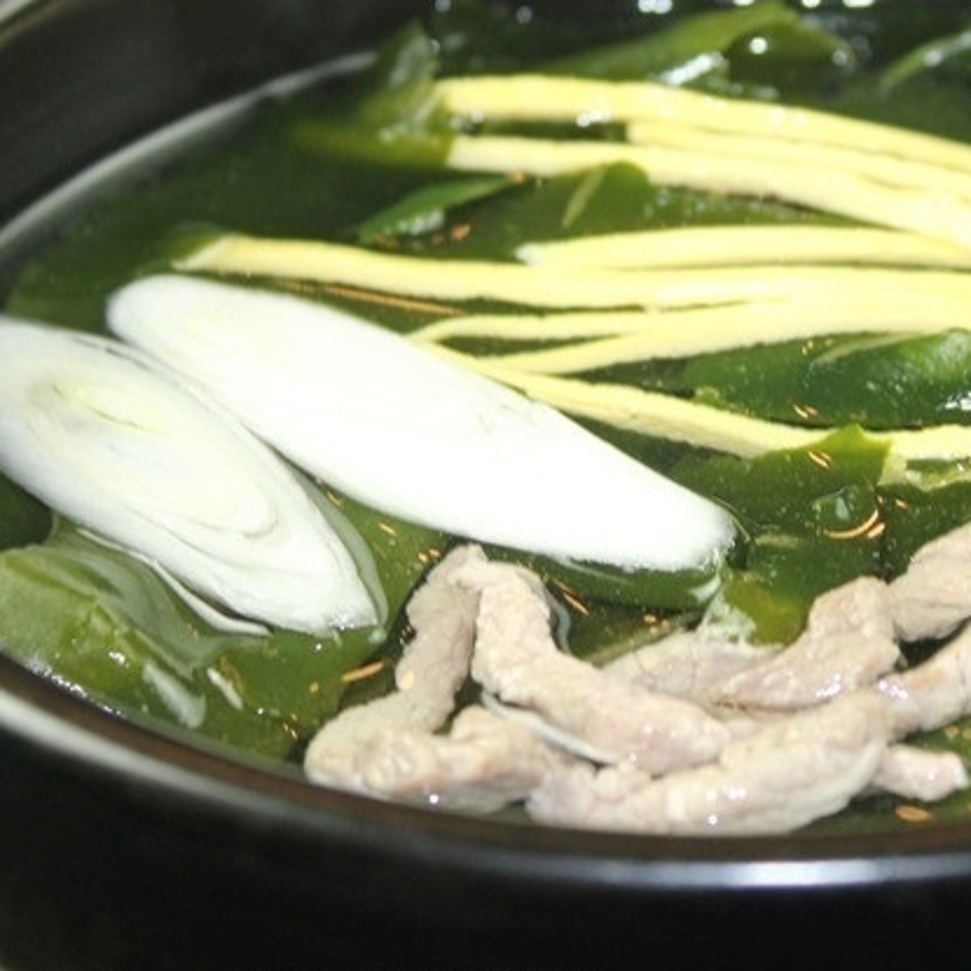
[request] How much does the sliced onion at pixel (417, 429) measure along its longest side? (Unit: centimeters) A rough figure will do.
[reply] 6 cm
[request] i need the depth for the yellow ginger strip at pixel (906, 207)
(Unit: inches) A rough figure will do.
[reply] 17 in
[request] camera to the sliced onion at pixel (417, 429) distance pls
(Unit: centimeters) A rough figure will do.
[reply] 41 cm
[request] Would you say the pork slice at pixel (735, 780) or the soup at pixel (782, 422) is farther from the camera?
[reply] the soup
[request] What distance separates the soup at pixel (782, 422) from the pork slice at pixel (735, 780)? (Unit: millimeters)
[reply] 70 mm
